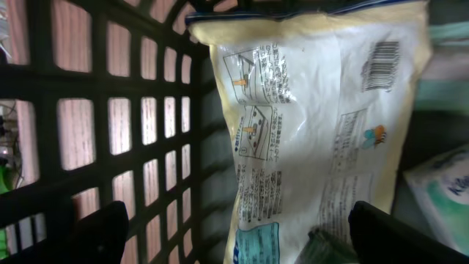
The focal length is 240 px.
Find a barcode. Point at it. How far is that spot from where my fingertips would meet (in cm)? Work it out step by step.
Where the fingertips would meet: at (233, 216), depth ≈ 9.5 cm
Barcode: at (383, 61), depth ≈ 12.2 cm
Ahead = object depth − fingertip depth = 12.2 − 9.5 = 2.7 cm
Right of the fingertips ≈ 7.7 cm
Down from the fingertips ≈ -7.0 cm
Straight-line distance = √(ahead² + right² + down²) = √(2.7² + 7.7² + (-7.0)²) = 10.8 cm
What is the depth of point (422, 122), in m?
0.169
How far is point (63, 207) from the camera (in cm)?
8.3
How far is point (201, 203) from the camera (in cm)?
20.2
